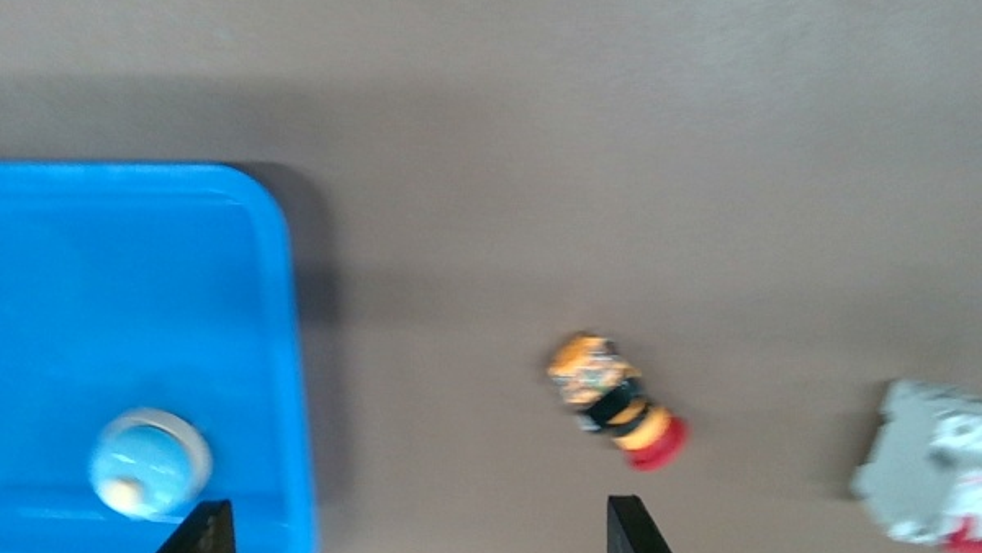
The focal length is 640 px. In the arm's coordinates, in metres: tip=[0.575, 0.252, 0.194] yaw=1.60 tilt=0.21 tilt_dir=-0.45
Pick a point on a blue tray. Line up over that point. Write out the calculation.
Blue tray: pixel (103, 292)
Going straight down, the gripper lands at: (474, 279)
Error right in the picture ≈ -0.215 m
Error up in the picture ≈ -0.009 m
Picture right, in the arm's axes = (cos(yaw), sin(yaw)) = (cos(1.60), sin(1.60)) = (-0.029, 1.000)
Picture up, in the arm's axes = (-sin(yaw), cos(yaw)) = (-1.000, -0.029)
Move = error right · picture right + error up · picture up = -0.215 · (-0.029, 1.000) + (-0.009) · (-1.000, -0.029) = (0.015, -0.215) m
Target = tip + move = (0.575, 0.252) + (0.015, -0.215) = (0.590, 0.037) m
Distance to move = √(0.015² + (-0.215)²) = 0.216 m
Lined up before the move (within 0.02 m)? 0.216 ≥ 0.02, so no
